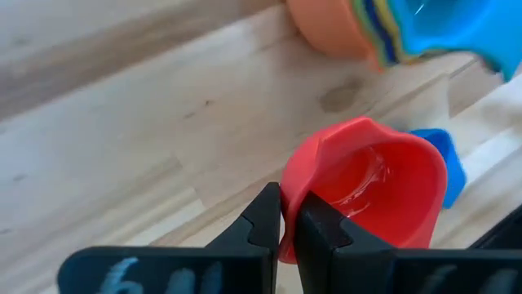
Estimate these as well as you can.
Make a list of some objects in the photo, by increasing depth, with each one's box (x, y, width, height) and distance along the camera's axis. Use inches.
- small blue plastic object: [387, 0, 135, 82], 4.5 in
- orange plastic cup: [287, 0, 96, 71], 4.6 in
- small blue plastic object: [409, 129, 58, 79], 7.7 in

